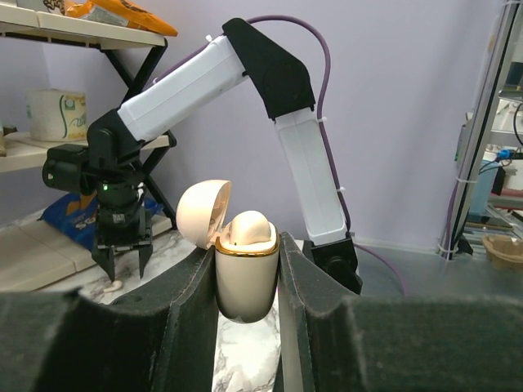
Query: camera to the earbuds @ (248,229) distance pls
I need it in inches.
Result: 4.5 inches
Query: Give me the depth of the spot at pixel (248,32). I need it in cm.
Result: 36.8 centimeters
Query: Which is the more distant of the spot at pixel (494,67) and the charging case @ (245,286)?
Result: the spot at pixel (494,67)
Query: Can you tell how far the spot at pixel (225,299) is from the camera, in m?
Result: 0.075 meters
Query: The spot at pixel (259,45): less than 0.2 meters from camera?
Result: no
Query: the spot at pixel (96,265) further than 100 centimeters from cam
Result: no
